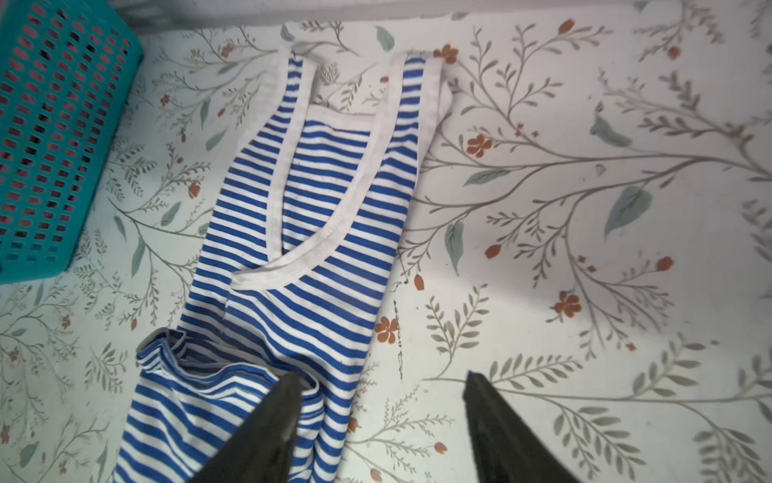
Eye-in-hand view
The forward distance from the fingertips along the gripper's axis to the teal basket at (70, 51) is 26.1 cm.
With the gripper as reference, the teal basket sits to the left.
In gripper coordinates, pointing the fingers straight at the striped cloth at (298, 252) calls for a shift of 6.5 cm left and 2.1 cm down.
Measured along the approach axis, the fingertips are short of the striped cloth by 12.5 cm.
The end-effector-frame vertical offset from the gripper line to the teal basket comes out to 12.0 cm up.
